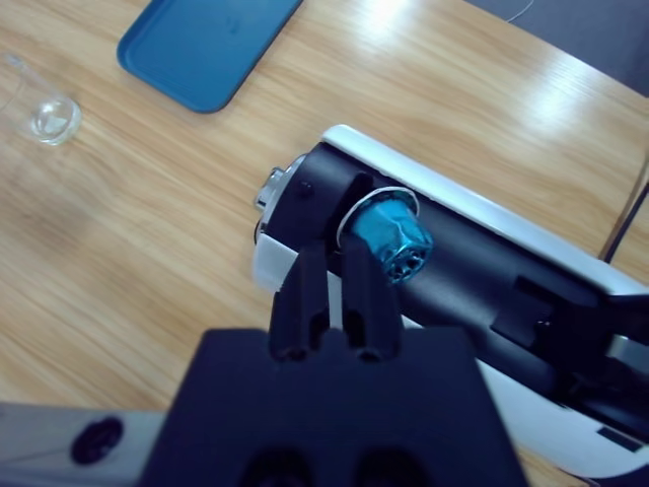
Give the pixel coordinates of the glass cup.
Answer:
[46, 116]

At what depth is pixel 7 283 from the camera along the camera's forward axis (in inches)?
14.10

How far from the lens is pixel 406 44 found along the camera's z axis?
1.239 ft

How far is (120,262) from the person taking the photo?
355 millimetres

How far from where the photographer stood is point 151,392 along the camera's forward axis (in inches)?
13.24

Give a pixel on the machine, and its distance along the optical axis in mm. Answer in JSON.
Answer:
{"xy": [477, 264], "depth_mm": 127}

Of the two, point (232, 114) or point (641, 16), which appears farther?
point (641, 16)

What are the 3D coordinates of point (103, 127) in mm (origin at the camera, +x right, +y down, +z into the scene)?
(-290, -165, 377)

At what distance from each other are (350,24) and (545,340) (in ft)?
1.405

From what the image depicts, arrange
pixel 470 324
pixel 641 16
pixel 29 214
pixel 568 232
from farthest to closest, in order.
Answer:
pixel 641 16 → pixel 29 214 → pixel 568 232 → pixel 470 324

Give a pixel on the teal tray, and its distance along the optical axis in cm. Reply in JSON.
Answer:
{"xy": [208, 42], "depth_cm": 38.2}

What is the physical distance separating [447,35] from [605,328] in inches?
16.32

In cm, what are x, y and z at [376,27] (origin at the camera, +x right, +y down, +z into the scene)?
(5.6, -29.3, 38.2)

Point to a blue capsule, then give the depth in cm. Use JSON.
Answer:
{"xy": [394, 238], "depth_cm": 11.8}

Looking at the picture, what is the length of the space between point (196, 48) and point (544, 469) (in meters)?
0.638

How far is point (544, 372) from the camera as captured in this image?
11.8 cm

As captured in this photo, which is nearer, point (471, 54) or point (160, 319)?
point (160, 319)

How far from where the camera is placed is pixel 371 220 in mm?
125

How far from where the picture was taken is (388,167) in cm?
13.7

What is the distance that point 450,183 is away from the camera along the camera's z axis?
14.4 centimetres

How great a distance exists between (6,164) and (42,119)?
0.249 feet
